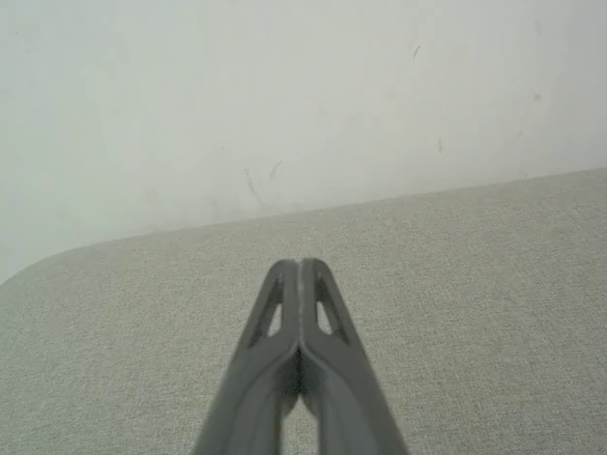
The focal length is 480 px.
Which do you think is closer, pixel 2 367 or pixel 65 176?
pixel 2 367

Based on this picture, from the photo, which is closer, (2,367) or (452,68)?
(2,367)

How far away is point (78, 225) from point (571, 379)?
662mm

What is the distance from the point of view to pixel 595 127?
619 millimetres

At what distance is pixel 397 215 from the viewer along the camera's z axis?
0.465 meters

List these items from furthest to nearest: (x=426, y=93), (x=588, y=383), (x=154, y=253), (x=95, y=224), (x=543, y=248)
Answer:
(x=95, y=224), (x=426, y=93), (x=154, y=253), (x=543, y=248), (x=588, y=383)

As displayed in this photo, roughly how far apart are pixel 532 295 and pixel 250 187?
42.7cm

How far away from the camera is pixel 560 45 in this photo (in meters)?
0.555

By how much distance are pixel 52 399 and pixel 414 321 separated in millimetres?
265

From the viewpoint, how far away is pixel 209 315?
0.389 m

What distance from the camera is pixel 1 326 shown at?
45.3 centimetres

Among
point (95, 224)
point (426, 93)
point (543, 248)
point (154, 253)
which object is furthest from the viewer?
point (95, 224)

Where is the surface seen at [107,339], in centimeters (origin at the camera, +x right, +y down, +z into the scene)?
(-16.0, 9.1, 39.2)

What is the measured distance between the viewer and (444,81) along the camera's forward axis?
0.583 meters

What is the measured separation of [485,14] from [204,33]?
13.03 inches

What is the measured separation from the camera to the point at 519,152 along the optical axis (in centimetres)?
63.9

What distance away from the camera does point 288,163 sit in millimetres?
650

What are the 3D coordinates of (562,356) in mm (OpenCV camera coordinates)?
(155, 78, 283)

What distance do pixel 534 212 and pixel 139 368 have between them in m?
0.355

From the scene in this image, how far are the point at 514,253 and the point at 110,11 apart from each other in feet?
1.645

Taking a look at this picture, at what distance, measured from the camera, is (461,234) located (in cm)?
41.5

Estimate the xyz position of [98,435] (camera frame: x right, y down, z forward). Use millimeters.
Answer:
(-132, 134, 311)

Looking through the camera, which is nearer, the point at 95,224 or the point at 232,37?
the point at 232,37
